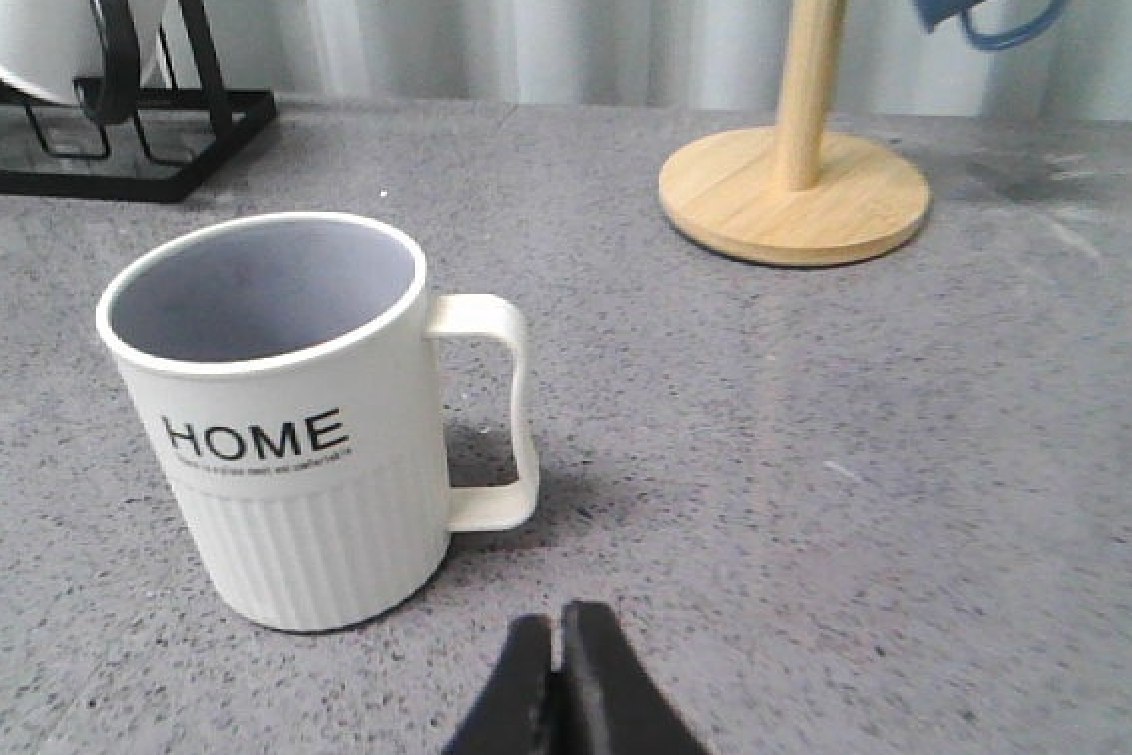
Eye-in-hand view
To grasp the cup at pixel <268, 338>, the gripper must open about 102 millimeters.
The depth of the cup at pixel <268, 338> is 299 millimeters.
